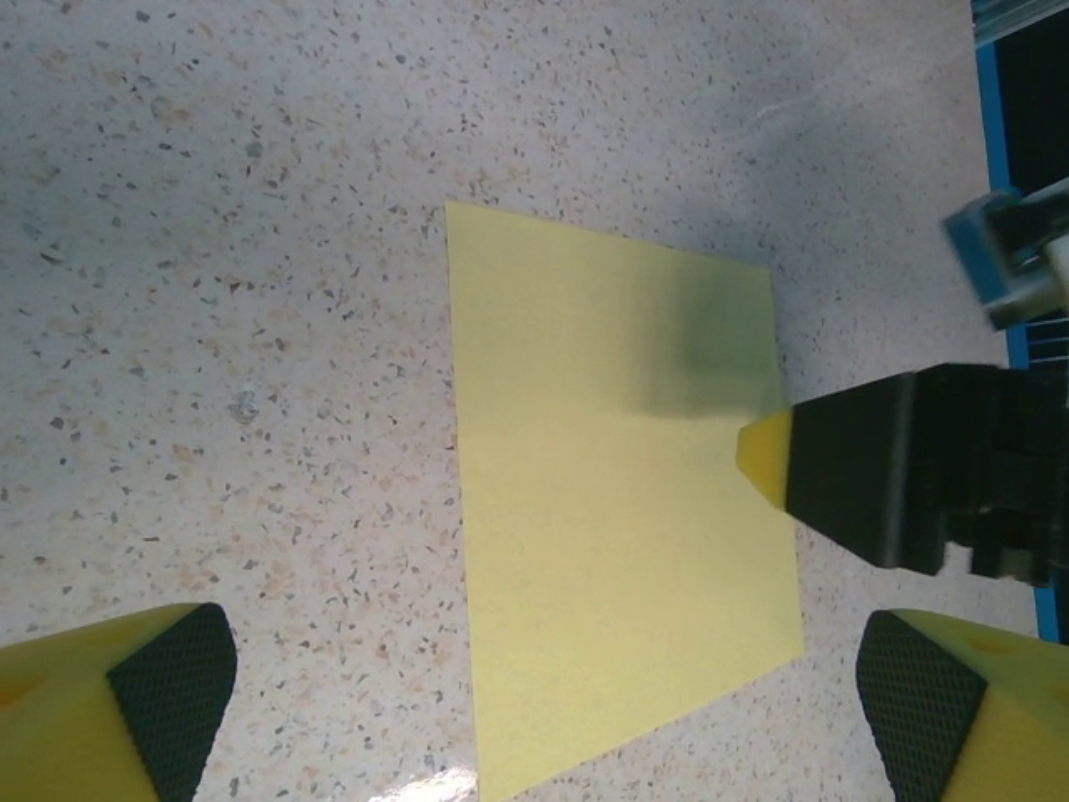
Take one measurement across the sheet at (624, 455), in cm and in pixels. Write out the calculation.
Actual span ≈ 19.5 cm
Edge pixels: (612, 238), (641, 733)
Apparent span = √((641 - 612)² + (733 - 238)²) = 496 px
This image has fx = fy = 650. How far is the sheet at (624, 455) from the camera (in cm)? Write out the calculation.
Depth = focal length × actual span / apparent span = 650 × 19.5 / 496 = 25.6 cm
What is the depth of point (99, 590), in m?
0.147
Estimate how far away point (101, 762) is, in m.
0.068
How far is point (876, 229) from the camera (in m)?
0.428
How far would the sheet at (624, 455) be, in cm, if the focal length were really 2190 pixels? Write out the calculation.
Depth = focal length × actual span / apparent span = 2190 × 19.5 / 496 = 86.1 cm
